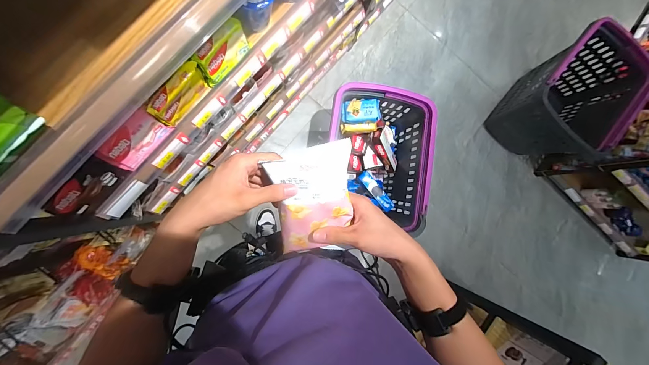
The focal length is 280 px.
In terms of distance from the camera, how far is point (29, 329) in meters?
1.10

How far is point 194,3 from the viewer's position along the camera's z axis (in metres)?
0.41

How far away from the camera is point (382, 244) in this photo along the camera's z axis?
36.0 centimetres

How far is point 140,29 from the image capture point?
0.38 metres

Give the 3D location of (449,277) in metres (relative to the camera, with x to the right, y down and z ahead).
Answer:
(0.725, 0.552, 1.619)

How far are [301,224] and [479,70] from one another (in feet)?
6.08

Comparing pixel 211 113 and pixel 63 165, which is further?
pixel 211 113

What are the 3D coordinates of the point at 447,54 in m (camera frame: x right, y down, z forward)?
(0.753, -0.784, 1.714)

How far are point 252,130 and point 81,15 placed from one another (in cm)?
76.5

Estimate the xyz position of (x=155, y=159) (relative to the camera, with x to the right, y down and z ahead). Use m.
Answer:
(-0.374, -0.050, 0.620)

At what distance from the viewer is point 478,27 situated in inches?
68.06

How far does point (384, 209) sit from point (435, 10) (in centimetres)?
129.8

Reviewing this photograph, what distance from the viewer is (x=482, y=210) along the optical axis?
66.30 inches

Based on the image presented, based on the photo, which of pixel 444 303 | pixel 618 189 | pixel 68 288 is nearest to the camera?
pixel 444 303

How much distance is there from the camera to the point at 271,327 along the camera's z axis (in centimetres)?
30.8

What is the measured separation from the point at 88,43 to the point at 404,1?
1.76 metres

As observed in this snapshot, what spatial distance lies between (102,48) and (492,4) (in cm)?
210.0

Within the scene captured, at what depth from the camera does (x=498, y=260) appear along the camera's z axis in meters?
1.70

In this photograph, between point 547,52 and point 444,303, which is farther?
point 547,52

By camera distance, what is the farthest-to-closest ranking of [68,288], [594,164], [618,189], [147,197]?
1. [618,189]
2. [594,164]
3. [68,288]
4. [147,197]

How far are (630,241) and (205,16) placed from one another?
2.52 meters

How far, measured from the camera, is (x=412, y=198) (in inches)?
46.81

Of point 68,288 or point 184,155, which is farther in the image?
point 68,288
